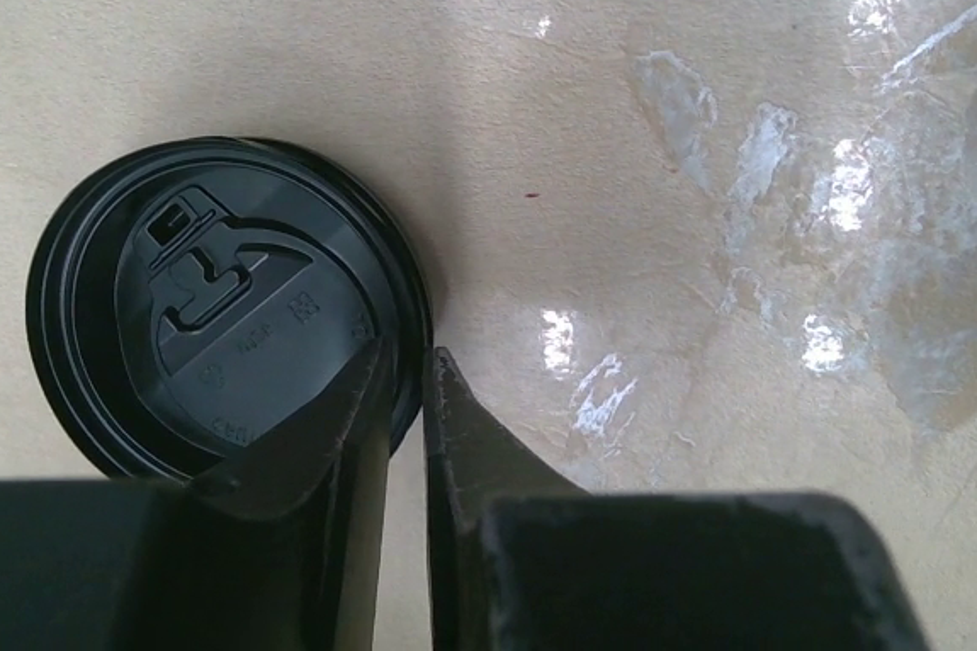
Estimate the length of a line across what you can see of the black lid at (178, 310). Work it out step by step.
Physical size ≈ 9.2 cm
Edges: (28, 332), (419, 275)
Size in the image = √((419 − 28)² + (332 − 275)²) = 395 px
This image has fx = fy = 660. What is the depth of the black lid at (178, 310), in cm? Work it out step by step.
Depth = focal length × physical size / size in the image = 660 × 9.2 / 395 = 15.4 cm
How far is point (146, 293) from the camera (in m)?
0.16
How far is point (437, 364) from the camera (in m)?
0.13
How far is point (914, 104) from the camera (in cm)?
13.4
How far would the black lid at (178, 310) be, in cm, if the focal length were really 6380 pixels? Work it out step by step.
Depth = focal length × physical size / size in the image = 6380 × 9.2 / 395 = 148.6 cm
